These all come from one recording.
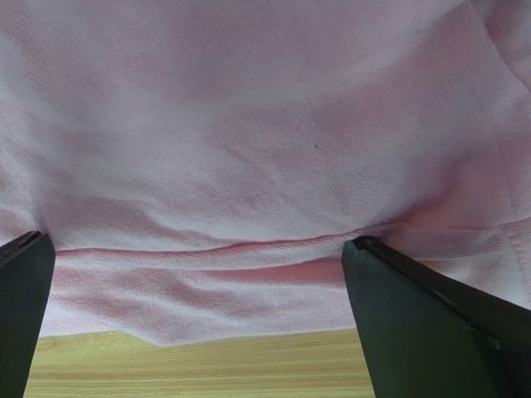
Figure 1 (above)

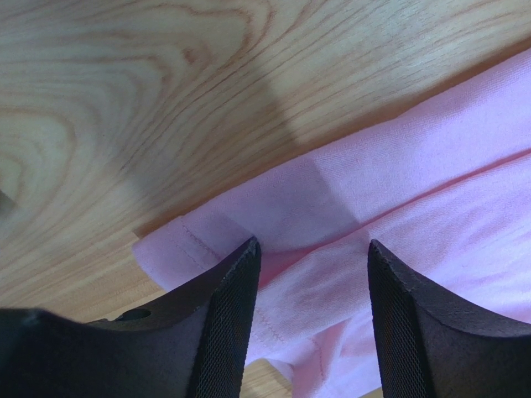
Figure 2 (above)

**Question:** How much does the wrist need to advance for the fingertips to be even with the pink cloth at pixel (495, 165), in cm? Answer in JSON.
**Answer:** {"result_cm": 2.4}

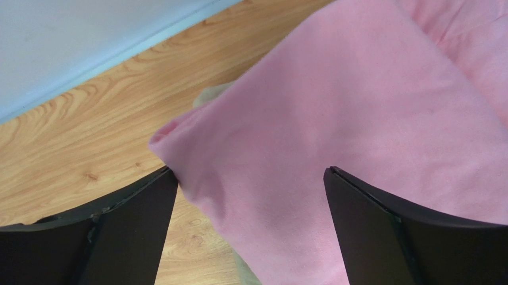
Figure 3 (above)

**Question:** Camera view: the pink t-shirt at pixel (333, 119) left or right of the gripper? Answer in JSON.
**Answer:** {"result": "right"}

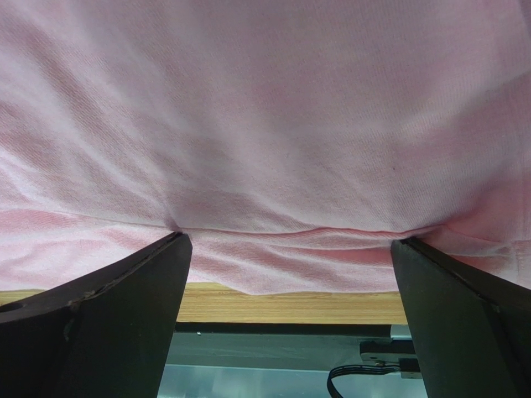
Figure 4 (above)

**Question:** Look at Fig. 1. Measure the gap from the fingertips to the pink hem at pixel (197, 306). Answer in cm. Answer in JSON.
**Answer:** {"result_cm": 3.3}

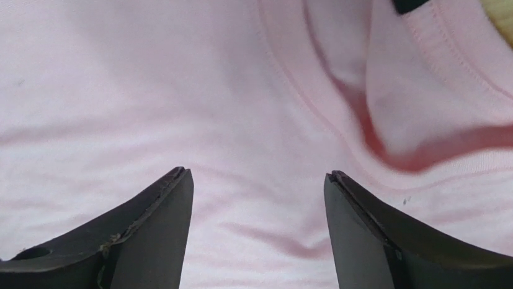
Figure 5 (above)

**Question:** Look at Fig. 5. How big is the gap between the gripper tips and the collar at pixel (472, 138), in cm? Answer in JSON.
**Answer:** {"result_cm": 8.7}

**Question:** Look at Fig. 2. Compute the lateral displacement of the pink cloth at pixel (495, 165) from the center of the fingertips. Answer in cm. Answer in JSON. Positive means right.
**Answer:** {"right_cm": 7.4}

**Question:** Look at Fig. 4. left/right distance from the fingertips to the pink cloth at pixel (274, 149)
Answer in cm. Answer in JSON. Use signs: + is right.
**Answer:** {"right_cm": -0.5}

